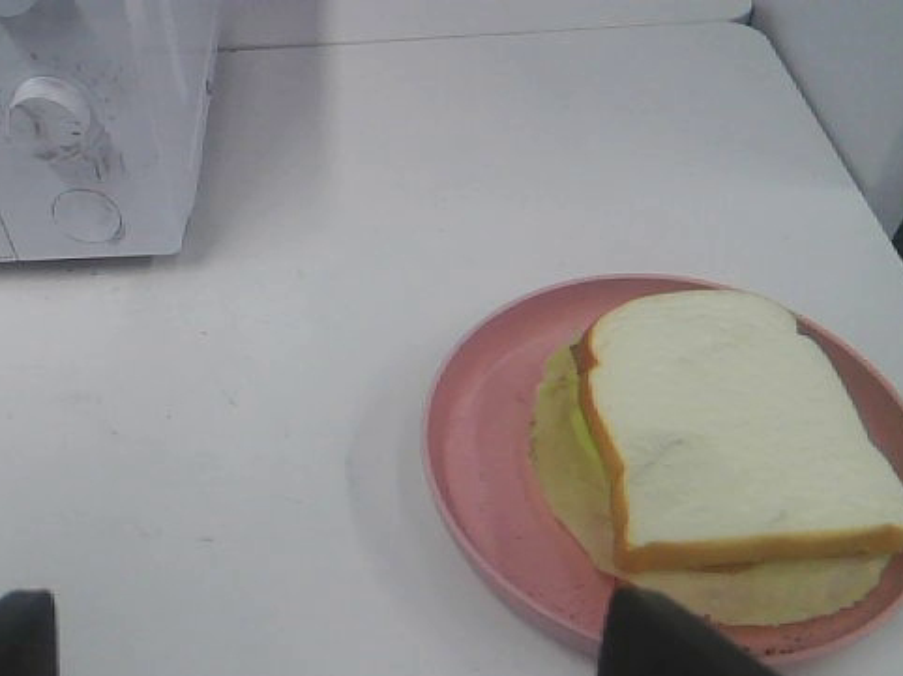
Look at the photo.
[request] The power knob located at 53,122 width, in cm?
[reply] 4 cm.
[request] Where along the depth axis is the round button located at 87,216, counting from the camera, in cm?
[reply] 50 cm.
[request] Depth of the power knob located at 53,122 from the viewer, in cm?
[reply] 44 cm.
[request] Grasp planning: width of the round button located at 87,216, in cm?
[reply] 4 cm.
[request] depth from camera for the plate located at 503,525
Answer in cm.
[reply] 41 cm.
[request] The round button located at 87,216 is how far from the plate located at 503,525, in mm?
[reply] 271 mm.
